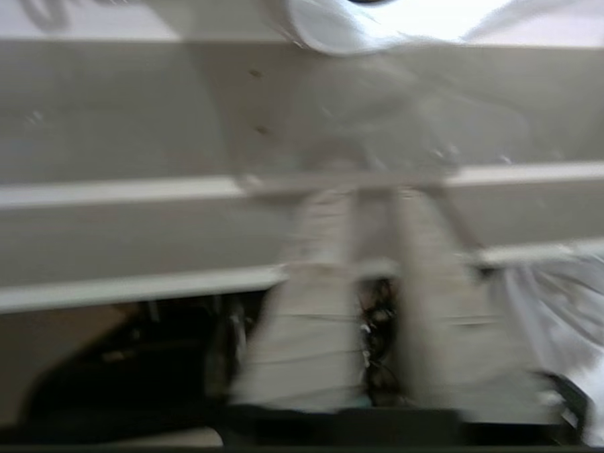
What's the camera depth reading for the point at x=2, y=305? The point at x=2, y=305 sits about 0.21 meters away.
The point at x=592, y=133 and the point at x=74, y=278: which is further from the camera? The point at x=592, y=133, by depth.
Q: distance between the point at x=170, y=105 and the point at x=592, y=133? About 0.32 meters apart.
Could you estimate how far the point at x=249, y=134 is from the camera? 0.29 meters.
